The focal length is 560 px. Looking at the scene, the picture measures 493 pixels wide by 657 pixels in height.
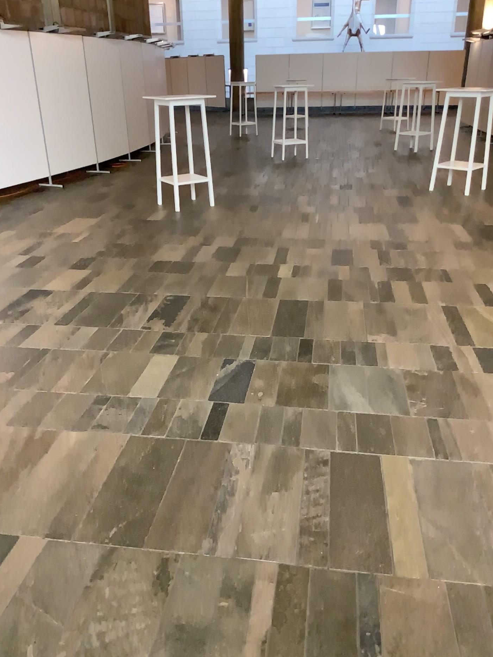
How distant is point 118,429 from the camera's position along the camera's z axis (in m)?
2.48

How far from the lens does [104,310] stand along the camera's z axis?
3700 mm

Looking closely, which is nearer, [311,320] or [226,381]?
[226,381]

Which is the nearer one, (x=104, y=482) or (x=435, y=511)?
(x=435, y=511)

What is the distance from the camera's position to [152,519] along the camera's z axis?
1.98 meters

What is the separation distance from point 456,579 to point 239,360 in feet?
5.25

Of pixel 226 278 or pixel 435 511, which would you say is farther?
pixel 226 278

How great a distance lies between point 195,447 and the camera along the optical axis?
92.8 inches

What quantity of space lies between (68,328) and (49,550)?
5.94 feet

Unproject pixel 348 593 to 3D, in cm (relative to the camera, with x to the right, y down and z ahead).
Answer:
(30, 79, 168)

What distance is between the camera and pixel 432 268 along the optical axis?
4.36 m

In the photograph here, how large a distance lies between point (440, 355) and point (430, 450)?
897 mm

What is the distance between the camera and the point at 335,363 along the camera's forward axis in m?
3.01

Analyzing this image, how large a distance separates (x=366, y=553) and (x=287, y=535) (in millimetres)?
265

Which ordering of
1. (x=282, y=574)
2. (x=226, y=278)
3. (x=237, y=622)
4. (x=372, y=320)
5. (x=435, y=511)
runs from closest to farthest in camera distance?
1. (x=237, y=622)
2. (x=282, y=574)
3. (x=435, y=511)
4. (x=372, y=320)
5. (x=226, y=278)

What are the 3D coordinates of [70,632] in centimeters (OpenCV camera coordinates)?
(-49, 86, 158)

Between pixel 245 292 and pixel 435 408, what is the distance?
1745mm

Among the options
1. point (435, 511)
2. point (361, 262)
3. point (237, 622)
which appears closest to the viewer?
point (237, 622)

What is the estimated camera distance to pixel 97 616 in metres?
1.63

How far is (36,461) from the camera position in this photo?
2284 millimetres

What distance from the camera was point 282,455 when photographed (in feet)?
7.53

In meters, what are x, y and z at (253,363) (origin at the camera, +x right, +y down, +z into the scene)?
(0.04, 0.19, 3.02)

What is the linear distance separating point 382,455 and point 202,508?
0.76 m
